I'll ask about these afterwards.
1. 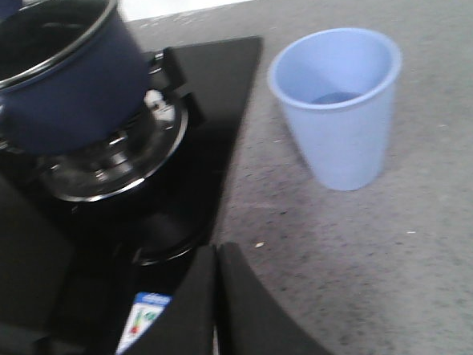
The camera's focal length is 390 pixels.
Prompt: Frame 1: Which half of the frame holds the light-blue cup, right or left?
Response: right

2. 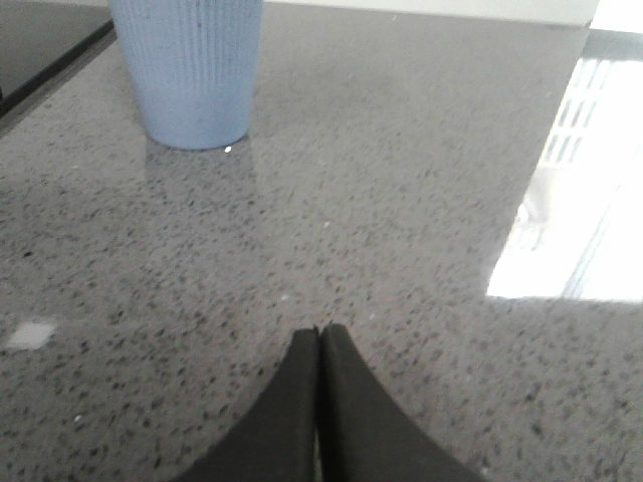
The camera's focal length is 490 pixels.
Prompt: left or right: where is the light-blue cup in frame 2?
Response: left

